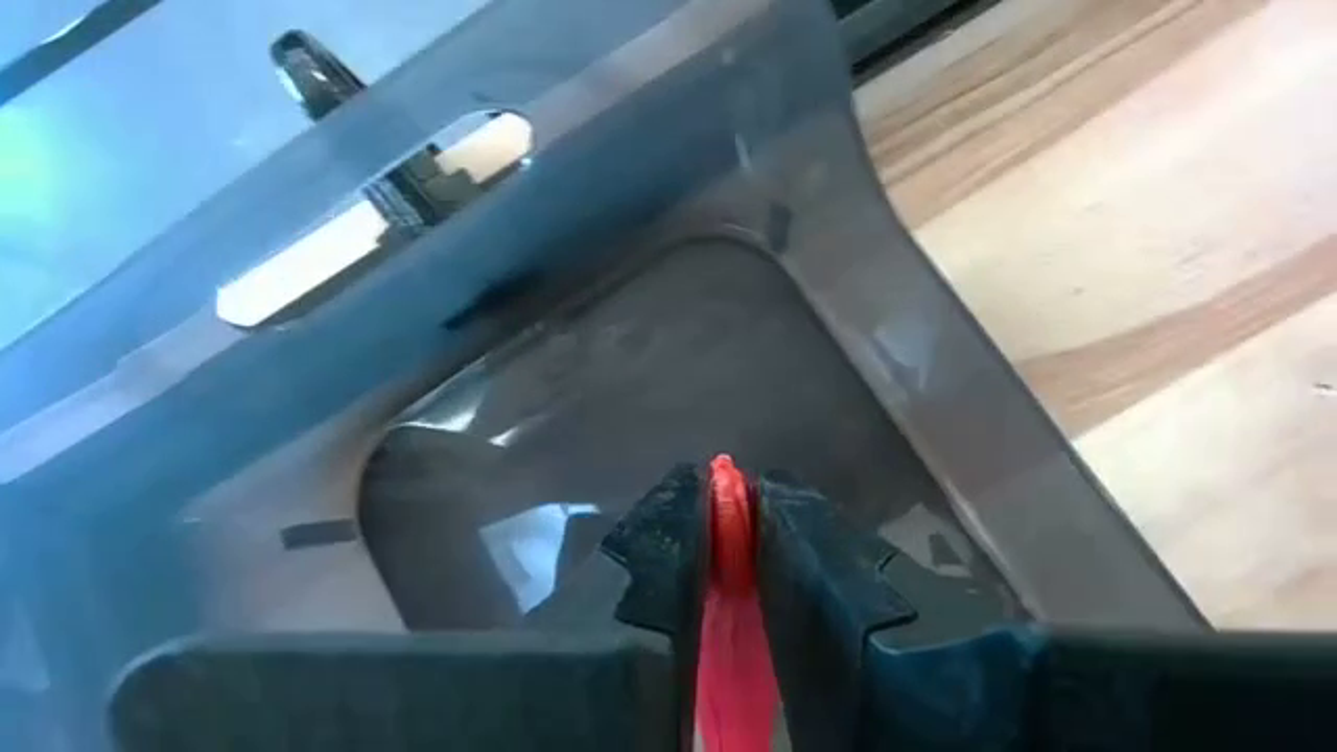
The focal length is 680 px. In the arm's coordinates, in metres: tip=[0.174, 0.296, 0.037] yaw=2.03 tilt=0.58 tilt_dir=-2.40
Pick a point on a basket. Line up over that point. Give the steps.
Basket: pixel (625, 314)
Going straight down, the gripper lands at: (754, 506)
Error right in the picture ≈ -0.030 m
Error up in the picture ≈ 0.046 m
Picture right, in the arm's axes = (cos(yaw), sin(yaw)) = (cos(2.03), sin(2.03)) = (-0.443, 0.896)
Picture up, in the arm's axes = (-sin(yaw), cos(yaw)) = (-0.896, -0.443)
Move = error right × picture right + error up × picture up = -0.030 × (-0.443, 0.896) + 0.046 × (-0.896, -0.443) = (-0.028, -0.047) m
Target = tip + move = (0.174, 0.296) + (-0.028, -0.047) = (0.146, 0.249) m
Distance to move = √((-0.028)² + (-0.047)²) = 0.055 m
Lined up before moving (within 0.02 m)? 0.055 ≥ 0.02, so no
